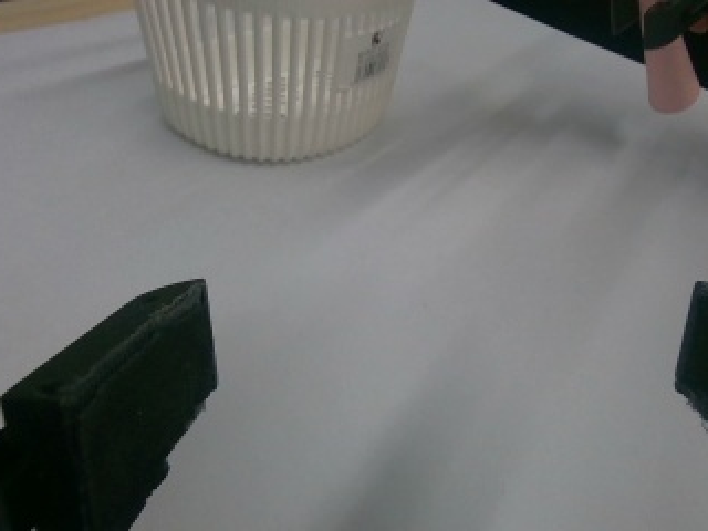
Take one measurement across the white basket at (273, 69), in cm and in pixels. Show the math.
Actual span ≈ 13.0 cm
Edge pixels: (155, 80), (392, 80)
Apparent span = 392 − 155 = 237 px
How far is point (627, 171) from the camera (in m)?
0.352
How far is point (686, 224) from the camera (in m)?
0.319
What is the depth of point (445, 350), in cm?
21.2
